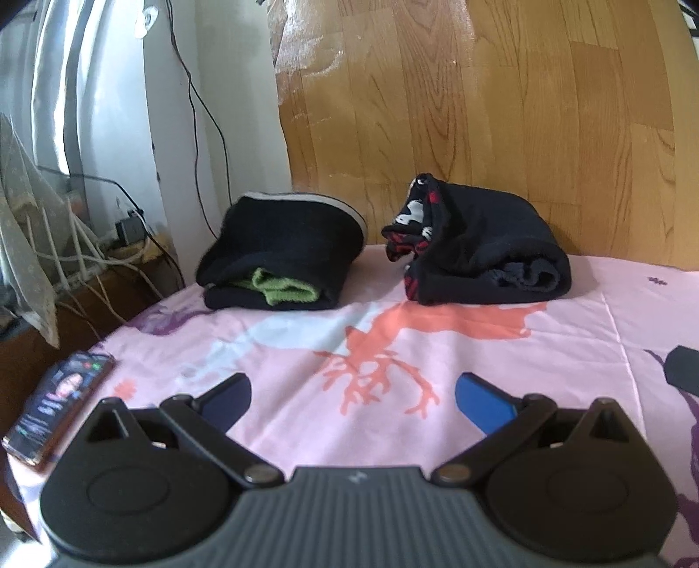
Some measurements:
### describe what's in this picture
A black gripper with blue-lined fingers is over a bed with a pink printed sheet, with two dark folded cloth bundles near a wooden panel and a phone-like device at the left edge.

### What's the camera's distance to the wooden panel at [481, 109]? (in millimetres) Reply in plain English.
That's 370 mm.

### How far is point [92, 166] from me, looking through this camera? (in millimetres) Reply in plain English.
I'd estimate 543 mm.

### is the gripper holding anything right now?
No, it's empty

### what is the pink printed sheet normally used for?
Covering a mattress

